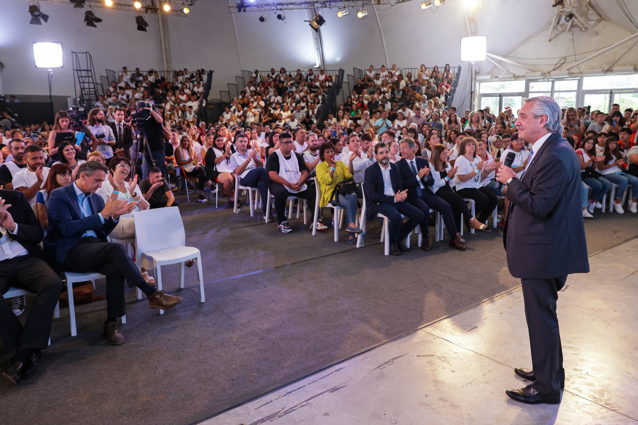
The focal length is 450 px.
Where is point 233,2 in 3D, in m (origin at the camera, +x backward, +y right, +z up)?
(-17.43, -3.30, 8.14)

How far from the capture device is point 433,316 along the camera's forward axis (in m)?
3.24

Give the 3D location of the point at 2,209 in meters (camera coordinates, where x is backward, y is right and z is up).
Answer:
(-2.60, -1.83, 0.02)

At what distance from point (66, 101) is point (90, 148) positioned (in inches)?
418

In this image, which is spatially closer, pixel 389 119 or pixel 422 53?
pixel 389 119

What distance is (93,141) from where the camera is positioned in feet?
20.3

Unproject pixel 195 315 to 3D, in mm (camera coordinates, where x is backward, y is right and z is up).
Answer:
(-3300, -909, -758)

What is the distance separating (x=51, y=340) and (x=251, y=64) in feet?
54.6

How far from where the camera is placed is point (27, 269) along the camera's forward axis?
2.78 m

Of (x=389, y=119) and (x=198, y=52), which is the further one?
(x=198, y=52)

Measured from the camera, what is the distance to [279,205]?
5.77 metres

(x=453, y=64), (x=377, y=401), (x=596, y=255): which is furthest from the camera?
(x=453, y=64)

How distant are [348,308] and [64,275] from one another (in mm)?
2060

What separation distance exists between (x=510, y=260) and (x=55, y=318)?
10.2 ft

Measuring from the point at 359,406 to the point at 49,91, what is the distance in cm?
1658

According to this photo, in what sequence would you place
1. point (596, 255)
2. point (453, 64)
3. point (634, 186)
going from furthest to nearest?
point (453, 64), point (634, 186), point (596, 255)

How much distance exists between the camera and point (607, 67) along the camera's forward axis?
1220 cm

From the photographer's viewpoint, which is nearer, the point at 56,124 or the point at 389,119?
the point at 56,124

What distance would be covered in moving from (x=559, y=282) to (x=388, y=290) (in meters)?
1.72

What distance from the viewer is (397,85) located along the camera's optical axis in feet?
48.3

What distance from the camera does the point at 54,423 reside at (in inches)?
83.7

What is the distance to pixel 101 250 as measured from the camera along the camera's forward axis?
298 centimetres

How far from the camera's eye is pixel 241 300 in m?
3.58
